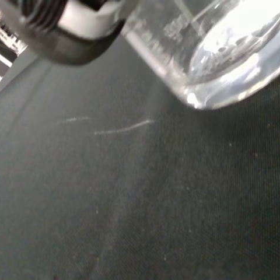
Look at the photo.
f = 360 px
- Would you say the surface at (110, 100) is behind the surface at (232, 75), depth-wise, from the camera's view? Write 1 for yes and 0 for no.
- 1
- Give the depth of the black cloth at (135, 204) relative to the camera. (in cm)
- about 14.8 centimeters
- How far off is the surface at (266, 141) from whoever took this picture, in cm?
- about 11.7 centimeters
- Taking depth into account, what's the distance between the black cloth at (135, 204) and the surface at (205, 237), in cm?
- about 4.3 centimeters
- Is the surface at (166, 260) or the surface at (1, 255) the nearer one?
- the surface at (166, 260)
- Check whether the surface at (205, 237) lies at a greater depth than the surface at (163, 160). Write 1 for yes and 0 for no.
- 0
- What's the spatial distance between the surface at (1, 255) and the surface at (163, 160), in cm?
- about 12.3 centimeters
